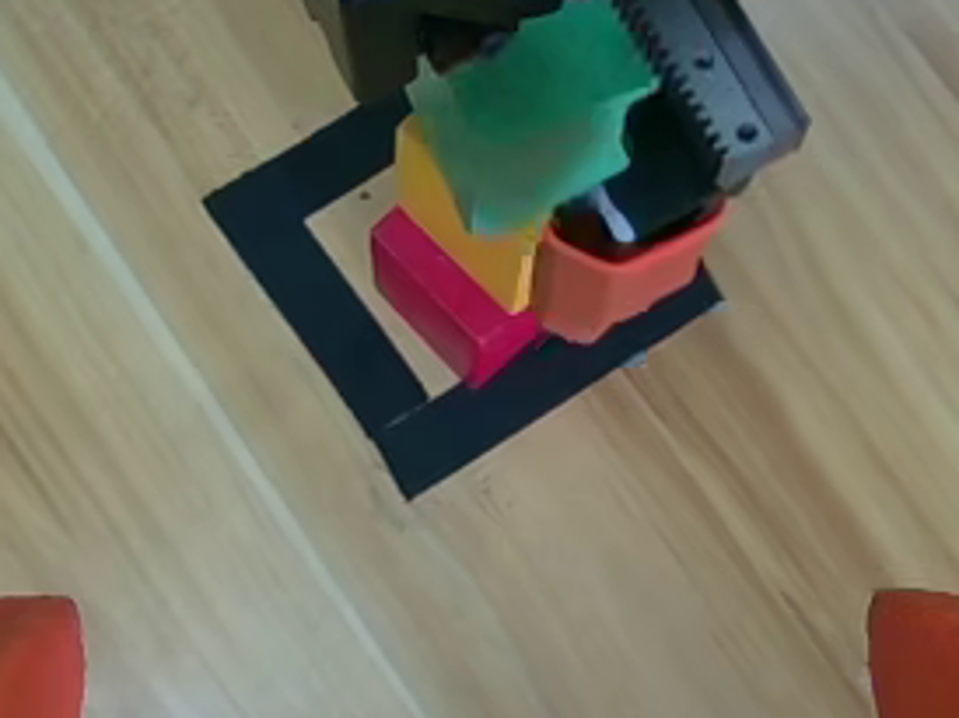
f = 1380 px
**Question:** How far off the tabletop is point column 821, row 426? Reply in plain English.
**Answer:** Its height is 0.000 meters.

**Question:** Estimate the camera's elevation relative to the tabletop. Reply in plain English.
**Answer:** The camera is at 0.356 meters.

